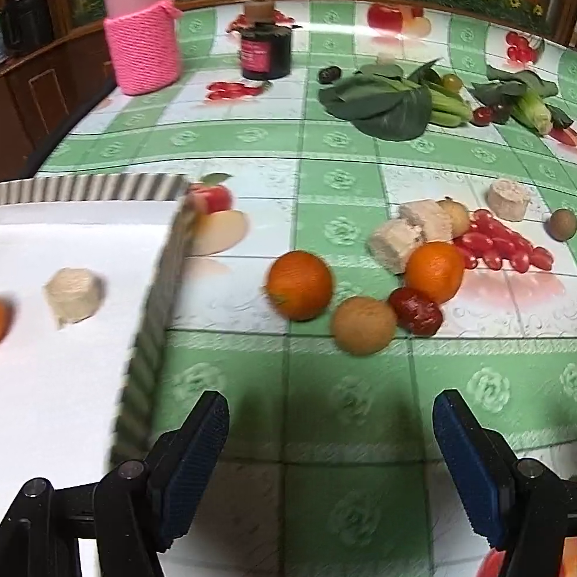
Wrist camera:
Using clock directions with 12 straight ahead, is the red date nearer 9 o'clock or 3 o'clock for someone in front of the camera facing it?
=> 9 o'clock
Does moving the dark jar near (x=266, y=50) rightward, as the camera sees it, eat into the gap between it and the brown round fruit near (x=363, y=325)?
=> yes
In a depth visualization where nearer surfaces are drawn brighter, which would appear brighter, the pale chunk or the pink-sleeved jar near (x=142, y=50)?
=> the pale chunk
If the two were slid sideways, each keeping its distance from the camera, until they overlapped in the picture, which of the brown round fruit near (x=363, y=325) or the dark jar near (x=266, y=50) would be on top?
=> the brown round fruit
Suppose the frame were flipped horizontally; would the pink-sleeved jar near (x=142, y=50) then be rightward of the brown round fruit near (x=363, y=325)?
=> yes
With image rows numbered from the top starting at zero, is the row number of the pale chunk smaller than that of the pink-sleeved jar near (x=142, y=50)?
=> no
